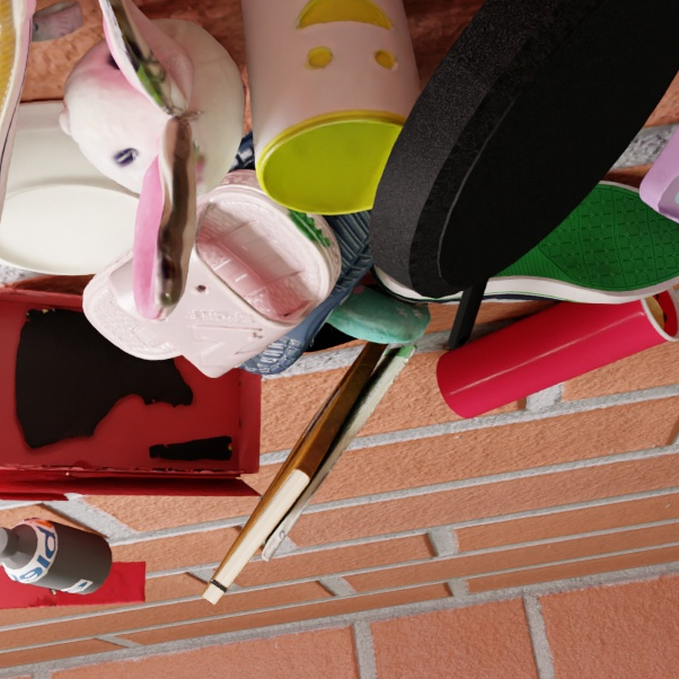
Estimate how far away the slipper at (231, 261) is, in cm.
61.0
